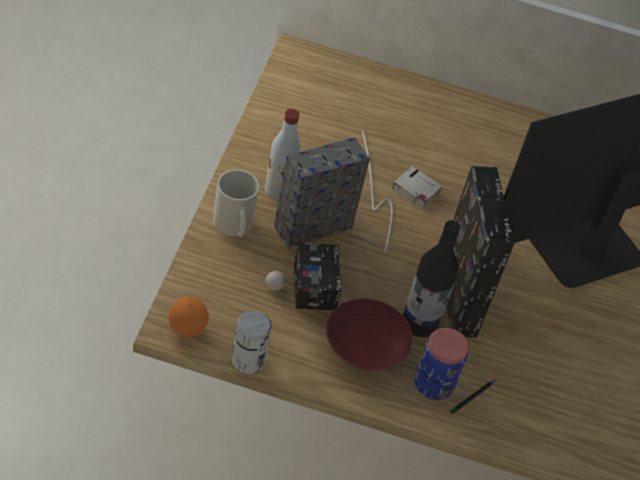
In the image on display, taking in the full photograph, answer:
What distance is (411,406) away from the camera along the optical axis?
2569 mm

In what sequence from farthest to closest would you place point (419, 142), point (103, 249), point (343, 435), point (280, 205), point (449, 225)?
1. point (103, 249)
2. point (343, 435)
3. point (419, 142)
4. point (280, 205)
5. point (449, 225)

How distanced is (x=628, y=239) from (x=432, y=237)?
0.444 m

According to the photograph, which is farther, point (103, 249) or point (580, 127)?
point (103, 249)

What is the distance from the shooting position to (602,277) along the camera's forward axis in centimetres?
285.1

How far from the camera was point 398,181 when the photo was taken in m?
2.921

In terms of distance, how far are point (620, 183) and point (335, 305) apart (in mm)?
629

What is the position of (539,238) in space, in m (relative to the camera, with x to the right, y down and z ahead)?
(0.479, -0.003, 2.894)

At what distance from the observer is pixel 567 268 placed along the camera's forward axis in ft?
9.348

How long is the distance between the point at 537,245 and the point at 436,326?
353mm

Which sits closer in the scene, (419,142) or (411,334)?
(411,334)

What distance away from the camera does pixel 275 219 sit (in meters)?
2.797

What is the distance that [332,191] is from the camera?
8.872 ft

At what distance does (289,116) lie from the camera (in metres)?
2.708

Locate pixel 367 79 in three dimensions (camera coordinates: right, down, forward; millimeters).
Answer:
(113, -383, 3161)

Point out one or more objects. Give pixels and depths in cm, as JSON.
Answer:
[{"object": "box", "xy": [479, 249], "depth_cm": 251.8}, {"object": "bottle", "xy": [281, 152], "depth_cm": 276.2}]

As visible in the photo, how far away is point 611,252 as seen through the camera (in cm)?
289.9

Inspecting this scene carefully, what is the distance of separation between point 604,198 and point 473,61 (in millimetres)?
554
